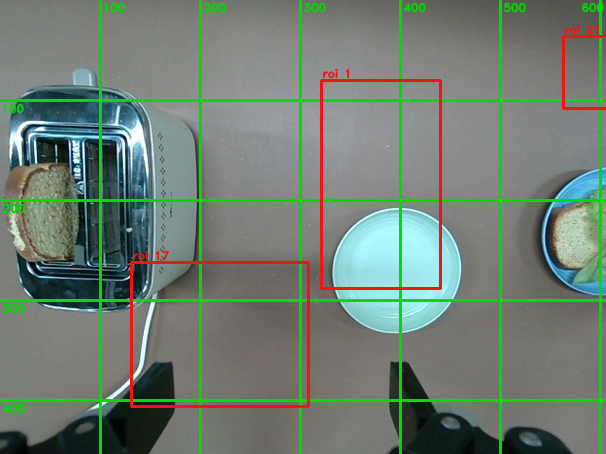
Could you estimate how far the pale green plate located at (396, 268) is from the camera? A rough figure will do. Approx. 58 cm
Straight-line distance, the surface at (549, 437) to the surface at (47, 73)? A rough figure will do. Approx. 71 cm
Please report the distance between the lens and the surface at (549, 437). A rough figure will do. Approx. 9 cm
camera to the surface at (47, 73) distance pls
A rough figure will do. Approx. 56 cm
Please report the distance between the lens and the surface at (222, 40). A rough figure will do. Approx. 55 cm
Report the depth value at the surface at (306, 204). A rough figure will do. Approx. 58 cm
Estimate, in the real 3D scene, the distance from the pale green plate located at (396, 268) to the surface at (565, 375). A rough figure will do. Approx. 34 cm
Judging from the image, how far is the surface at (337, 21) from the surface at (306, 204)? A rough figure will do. Approx. 28 cm
